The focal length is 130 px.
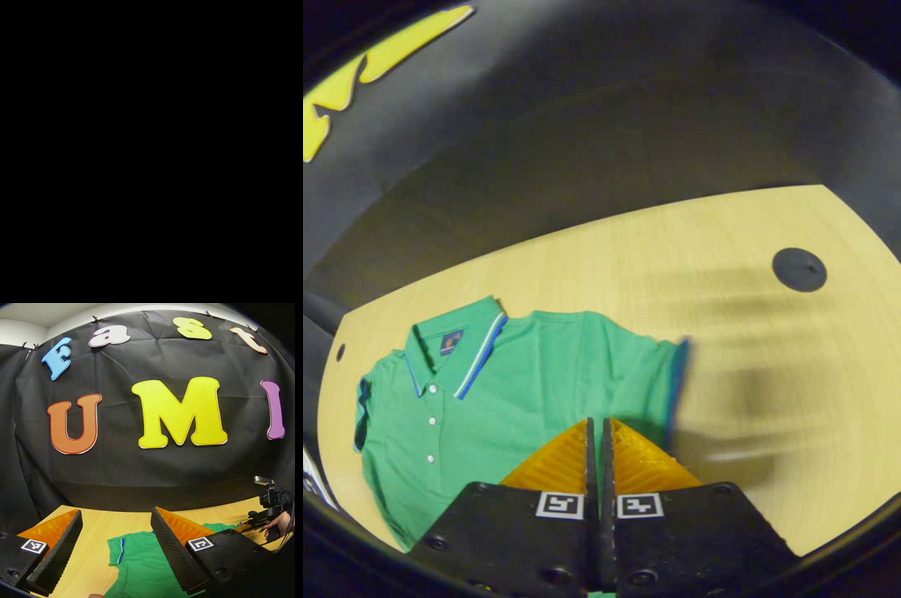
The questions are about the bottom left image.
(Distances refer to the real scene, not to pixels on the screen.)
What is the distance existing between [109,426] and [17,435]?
1.702 feet

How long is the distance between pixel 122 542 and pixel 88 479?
0.311 metres

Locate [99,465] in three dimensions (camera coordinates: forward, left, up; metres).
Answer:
(0.469, 0.182, -0.066)

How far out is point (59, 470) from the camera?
0.478 metres

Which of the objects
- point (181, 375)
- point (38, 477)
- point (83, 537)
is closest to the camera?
point (83, 537)

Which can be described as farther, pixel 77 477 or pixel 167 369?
pixel 77 477

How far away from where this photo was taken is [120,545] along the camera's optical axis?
0.962 feet

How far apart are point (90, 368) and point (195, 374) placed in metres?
0.430

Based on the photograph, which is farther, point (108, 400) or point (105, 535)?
point (108, 400)

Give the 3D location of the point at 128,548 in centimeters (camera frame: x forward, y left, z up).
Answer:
(28.1, 3.4, -33.2)

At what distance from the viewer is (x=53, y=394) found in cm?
44.3

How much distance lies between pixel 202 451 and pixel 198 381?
0.925 feet

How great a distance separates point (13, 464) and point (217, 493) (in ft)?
3.127

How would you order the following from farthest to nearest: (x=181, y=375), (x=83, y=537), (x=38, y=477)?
(x=38, y=477) → (x=181, y=375) → (x=83, y=537)

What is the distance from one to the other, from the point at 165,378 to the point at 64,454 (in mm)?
531

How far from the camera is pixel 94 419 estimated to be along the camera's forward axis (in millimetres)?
451

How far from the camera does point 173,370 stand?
39.2 cm

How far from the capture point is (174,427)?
0.427m

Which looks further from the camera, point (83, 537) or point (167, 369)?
point (167, 369)

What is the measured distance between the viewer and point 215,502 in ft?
1.552

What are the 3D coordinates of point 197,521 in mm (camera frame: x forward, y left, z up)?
(403, -205, -297)

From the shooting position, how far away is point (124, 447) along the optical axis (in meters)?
0.455

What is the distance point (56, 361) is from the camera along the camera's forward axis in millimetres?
397
